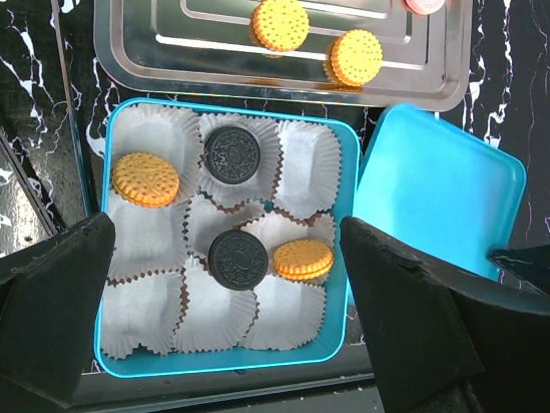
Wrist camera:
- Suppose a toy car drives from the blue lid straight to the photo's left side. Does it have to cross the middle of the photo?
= yes
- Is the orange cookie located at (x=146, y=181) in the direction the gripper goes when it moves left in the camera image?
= yes
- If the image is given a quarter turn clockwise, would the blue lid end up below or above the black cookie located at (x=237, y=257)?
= below
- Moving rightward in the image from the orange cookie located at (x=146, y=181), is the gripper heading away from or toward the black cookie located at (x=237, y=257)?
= toward
